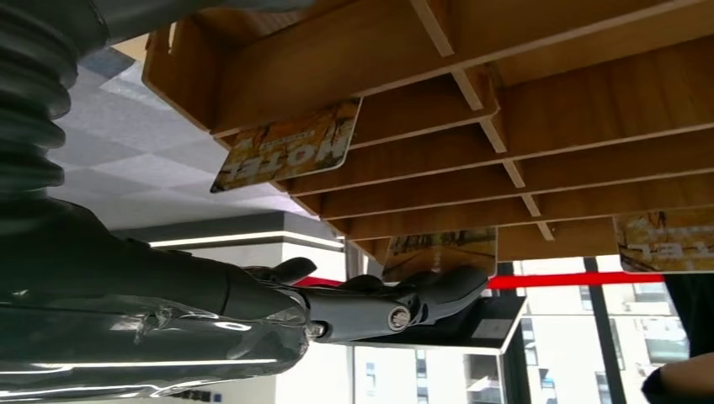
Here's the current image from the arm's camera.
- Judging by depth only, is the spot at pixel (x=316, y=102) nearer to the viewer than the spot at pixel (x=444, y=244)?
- Yes
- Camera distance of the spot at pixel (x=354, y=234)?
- 8.3 inches
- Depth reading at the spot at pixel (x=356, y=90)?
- 4.9 inches
